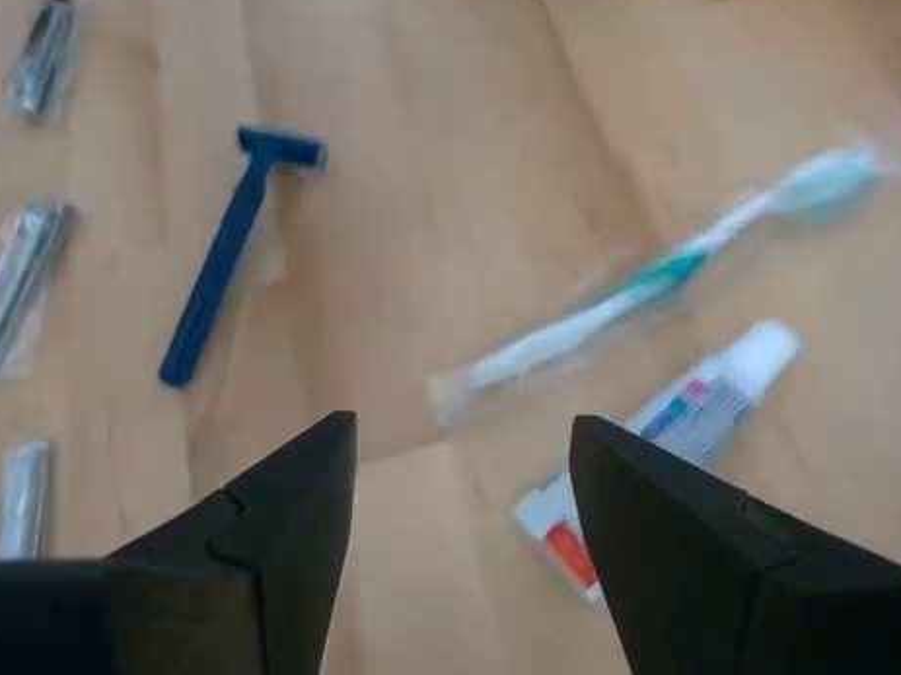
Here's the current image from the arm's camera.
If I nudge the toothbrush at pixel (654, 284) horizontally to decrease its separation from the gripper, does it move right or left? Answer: left
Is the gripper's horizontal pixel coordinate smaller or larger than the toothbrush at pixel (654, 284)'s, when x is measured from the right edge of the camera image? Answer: larger
